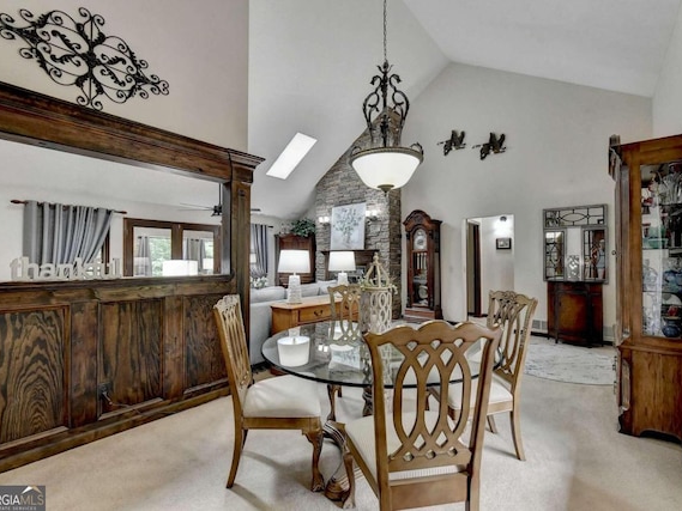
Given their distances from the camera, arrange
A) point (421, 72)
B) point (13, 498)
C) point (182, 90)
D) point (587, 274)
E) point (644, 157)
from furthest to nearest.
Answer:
point (421, 72)
point (587, 274)
point (182, 90)
point (644, 157)
point (13, 498)

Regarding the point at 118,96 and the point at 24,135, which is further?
the point at 118,96

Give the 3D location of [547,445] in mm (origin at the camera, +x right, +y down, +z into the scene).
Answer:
(1353, 1249, 2242)

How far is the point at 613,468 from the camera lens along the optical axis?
1978 mm

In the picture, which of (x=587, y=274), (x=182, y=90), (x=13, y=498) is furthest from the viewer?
(x=587, y=274)

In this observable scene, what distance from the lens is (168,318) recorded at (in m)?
2.83

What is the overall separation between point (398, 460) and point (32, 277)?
243 cm

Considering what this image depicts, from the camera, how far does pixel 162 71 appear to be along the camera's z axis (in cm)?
275

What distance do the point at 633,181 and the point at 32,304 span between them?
3991mm

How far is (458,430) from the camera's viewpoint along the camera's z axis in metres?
1.33

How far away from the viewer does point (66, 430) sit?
92.0 inches

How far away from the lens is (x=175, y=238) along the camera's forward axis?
690cm

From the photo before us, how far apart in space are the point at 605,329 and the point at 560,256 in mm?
1172

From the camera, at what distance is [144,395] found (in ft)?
8.87

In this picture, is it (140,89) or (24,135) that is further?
(140,89)

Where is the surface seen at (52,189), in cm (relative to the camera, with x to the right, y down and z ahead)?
(-414, -95, 516)

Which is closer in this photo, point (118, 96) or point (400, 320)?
point (118, 96)

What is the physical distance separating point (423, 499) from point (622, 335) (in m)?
2.07

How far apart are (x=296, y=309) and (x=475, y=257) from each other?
4.91m

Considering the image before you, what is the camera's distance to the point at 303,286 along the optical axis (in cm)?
491

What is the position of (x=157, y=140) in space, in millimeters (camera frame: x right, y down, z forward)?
(-1385, -872, 2696)

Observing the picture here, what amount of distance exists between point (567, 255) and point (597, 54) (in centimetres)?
273

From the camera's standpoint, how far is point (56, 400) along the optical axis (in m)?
2.31
